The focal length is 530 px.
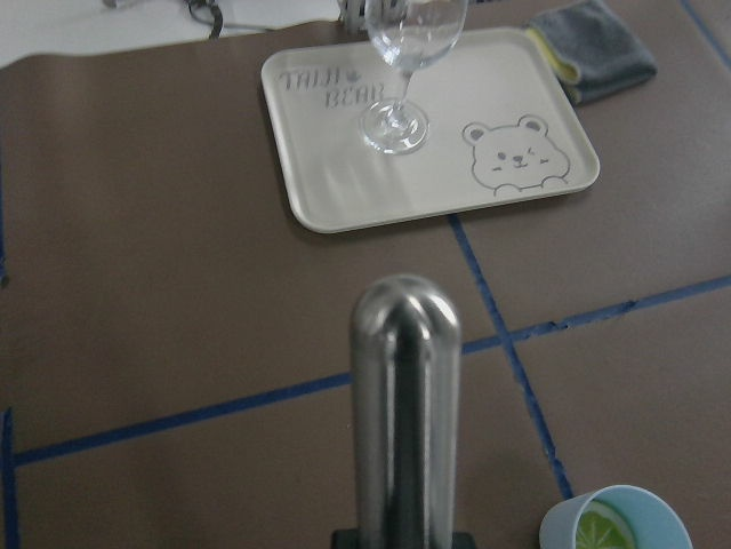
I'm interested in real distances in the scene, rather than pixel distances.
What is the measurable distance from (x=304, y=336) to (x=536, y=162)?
30.7 cm

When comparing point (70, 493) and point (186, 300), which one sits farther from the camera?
point (186, 300)

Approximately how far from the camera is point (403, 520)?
0.110 meters

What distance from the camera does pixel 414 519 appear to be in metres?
0.110

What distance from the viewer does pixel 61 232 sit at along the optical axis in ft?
1.585

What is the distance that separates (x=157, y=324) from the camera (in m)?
0.450

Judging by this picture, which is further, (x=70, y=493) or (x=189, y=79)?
(x=189, y=79)

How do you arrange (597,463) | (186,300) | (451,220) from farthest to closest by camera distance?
1. (451,220)
2. (186,300)
3. (597,463)

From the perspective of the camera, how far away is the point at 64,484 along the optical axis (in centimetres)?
38.8

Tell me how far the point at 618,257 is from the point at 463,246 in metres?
0.154

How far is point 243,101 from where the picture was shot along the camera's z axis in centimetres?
57.4

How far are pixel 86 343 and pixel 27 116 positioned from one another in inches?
10.69

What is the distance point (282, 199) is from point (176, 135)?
13.7 cm

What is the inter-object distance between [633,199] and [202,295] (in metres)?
0.441

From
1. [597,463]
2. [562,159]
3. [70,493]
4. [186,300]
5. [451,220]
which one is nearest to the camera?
[70,493]

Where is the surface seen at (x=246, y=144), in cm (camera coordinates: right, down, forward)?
(-12.3, -13.6, 54.6)

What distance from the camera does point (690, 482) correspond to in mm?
425

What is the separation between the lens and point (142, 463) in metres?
0.399

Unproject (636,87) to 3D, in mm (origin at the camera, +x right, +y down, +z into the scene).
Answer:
(324, -228, 635)

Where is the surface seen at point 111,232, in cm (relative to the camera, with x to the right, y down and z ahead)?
(-23.4, -4.1, 48.8)

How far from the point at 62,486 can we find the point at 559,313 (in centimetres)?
42.7

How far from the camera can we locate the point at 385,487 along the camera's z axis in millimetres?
109

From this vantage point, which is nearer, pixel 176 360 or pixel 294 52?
pixel 176 360
